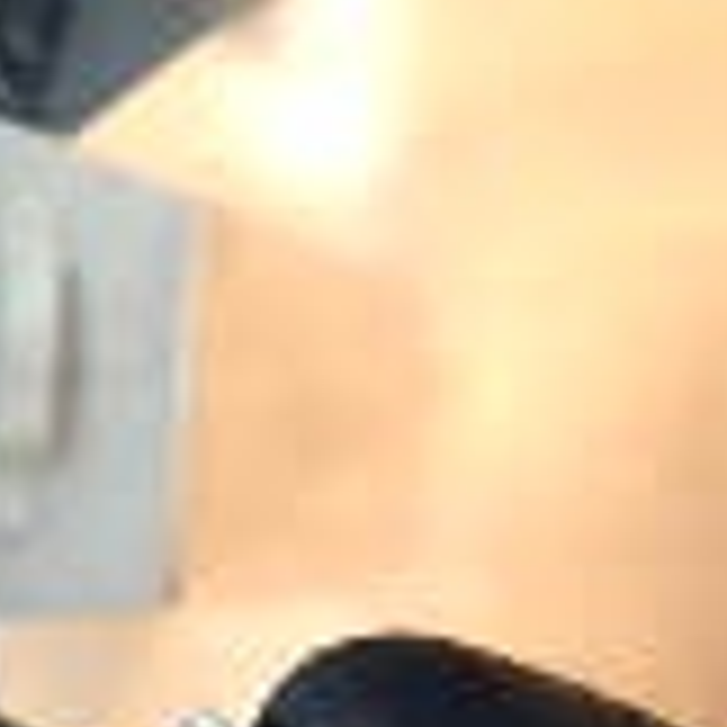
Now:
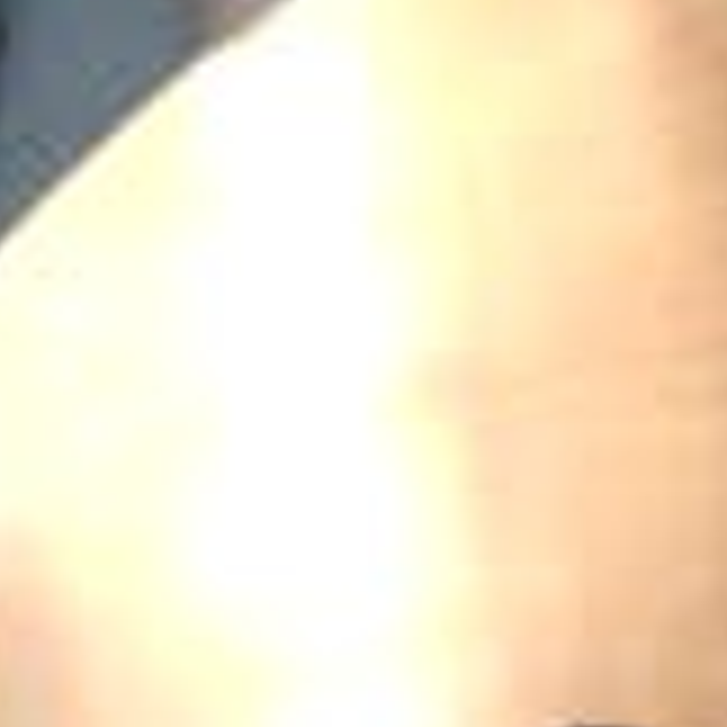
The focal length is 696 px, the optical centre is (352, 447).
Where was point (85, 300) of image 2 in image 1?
out of view
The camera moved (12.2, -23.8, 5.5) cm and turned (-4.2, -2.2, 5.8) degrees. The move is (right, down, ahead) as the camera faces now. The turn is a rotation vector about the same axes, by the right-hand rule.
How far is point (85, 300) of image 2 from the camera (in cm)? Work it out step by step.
Same point in image 1: out of view, so can't triangulate
Depth ≈ 21.0 cm
